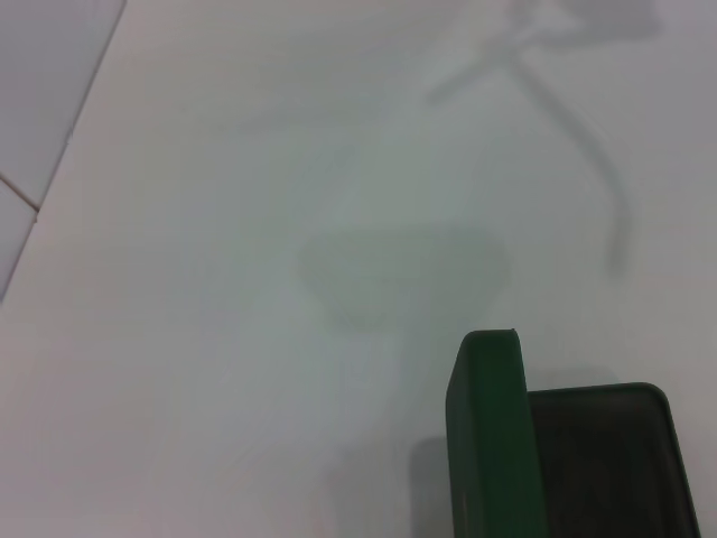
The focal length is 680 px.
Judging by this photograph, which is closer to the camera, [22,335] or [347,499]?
[347,499]

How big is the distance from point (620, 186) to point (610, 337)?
0.082m

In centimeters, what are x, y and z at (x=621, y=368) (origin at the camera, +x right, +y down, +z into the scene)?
(11.6, 4.1, 29.6)

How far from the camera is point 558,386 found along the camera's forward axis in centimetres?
29.9

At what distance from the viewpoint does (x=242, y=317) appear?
0.356 m

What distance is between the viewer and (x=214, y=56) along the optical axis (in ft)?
1.519

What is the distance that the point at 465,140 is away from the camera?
376mm

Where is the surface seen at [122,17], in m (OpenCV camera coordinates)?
(-0.168, -0.188, 0.508)

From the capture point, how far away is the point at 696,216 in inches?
12.64

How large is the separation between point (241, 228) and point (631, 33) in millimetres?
243

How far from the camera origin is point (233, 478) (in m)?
0.316

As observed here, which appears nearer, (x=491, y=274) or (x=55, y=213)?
(x=491, y=274)

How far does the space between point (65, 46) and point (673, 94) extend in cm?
37.1

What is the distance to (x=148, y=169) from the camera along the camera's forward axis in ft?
1.400

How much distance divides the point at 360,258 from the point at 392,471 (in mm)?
111

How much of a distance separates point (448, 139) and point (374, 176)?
46mm

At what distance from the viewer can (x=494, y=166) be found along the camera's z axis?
0.363 meters

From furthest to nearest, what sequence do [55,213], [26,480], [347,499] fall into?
[55,213] → [26,480] → [347,499]

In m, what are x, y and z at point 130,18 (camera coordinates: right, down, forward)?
(-0.161, -0.186, 0.505)

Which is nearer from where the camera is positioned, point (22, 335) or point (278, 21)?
point (22, 335)

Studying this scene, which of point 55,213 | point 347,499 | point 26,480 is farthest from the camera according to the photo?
point 55,213

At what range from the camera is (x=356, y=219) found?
36.9 centimetres

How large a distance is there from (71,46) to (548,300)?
0.350 m
